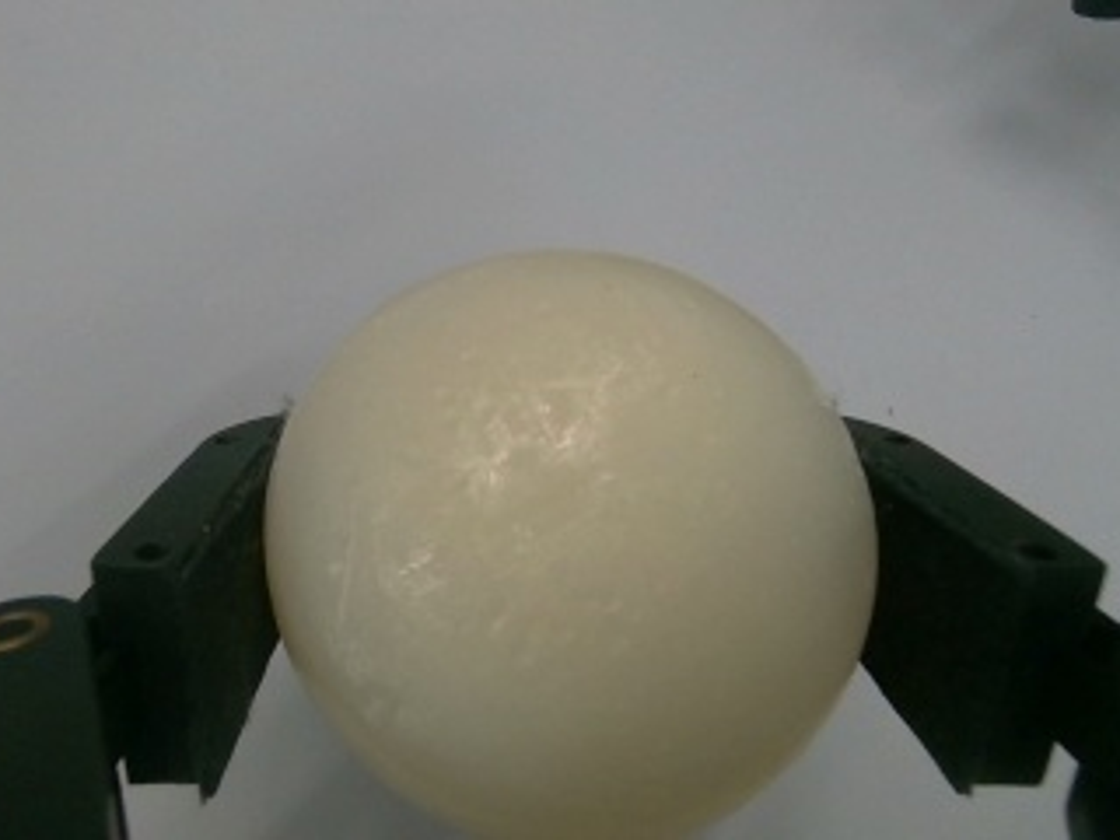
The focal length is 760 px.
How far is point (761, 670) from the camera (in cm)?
6.8
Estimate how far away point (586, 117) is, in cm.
19.0
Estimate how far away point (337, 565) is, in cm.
7.2
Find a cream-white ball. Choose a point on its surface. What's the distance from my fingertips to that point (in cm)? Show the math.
Where the fingertips would meet: at (534, 470), depth ≈ 11.4 cm
Cream-white ball: at (575, 530), depth ≈ 6.8 cm
Ahead = object depth - fingertip depth = 6.8 - 11.4 = -4.6 cm
Right of the fingertips ≈ 0.0 cm
Down from the fingertips ≈ 0.2 cm
Total distance = √(ahead² + right² + down²) = √((-4.6)² + 0.0² + 0.2²) = 4.6 cm
